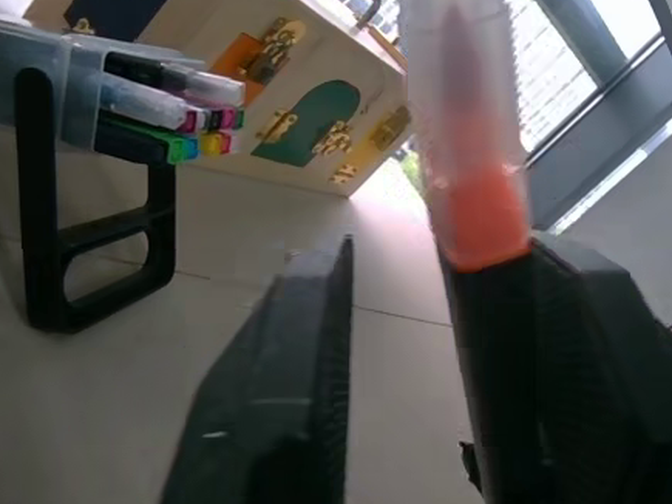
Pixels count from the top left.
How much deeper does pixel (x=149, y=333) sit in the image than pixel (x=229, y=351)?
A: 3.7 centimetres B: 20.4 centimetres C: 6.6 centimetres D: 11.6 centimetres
B: 20.4 centimetres
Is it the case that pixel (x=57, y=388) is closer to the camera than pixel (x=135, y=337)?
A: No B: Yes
B: Yes
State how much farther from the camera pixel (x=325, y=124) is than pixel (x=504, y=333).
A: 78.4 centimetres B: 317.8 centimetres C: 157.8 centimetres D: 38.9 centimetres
D: 38.9 centimetres
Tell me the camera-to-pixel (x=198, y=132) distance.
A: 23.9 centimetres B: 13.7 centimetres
A: 23.9 centimetres
